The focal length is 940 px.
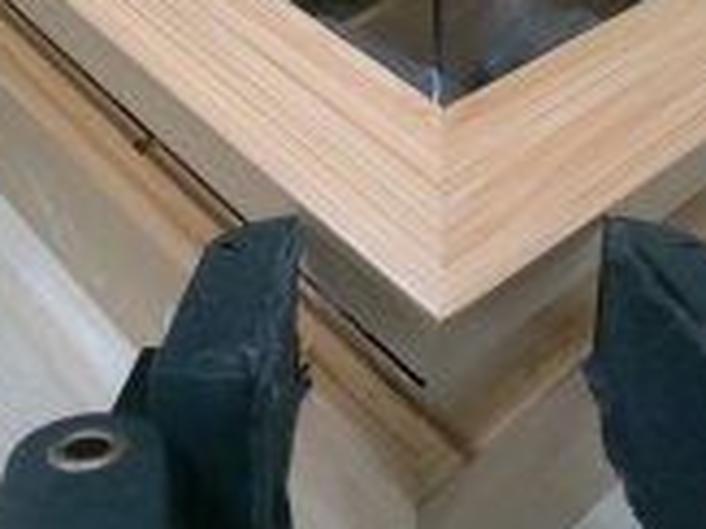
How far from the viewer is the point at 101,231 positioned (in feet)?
0.603

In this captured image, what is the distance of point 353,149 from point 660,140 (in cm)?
3.8

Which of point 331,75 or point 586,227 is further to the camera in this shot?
point 331,75

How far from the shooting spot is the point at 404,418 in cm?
11.4

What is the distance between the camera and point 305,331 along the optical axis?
122mm

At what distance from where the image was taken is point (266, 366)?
0.247ft

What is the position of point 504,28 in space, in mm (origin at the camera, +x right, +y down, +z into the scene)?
(34, -53, 207)

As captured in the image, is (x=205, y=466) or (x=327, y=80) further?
(x=327, y=80)

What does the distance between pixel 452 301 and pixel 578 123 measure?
3.6 centimetres

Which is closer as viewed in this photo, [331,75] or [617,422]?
[617,422]

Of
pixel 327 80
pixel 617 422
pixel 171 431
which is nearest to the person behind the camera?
pixel 171 431

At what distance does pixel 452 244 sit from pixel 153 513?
46 mm

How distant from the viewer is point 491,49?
0.208 metres

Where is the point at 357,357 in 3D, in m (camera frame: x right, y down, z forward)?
(0.001, 0.012, 0.119)

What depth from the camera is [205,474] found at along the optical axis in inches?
2.89

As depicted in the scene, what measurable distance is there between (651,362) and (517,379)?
0.108ft

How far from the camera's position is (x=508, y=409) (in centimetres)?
11.4

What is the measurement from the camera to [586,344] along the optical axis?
119mm

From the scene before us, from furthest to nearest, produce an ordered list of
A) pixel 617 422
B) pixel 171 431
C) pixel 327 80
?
pixel 327 80
pixel 617 422
pixel 171 431

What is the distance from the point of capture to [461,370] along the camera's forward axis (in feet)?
0.331

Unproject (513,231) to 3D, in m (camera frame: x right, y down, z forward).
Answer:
(0.017, -0.003, 0.099)

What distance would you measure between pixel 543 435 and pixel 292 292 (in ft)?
0.181
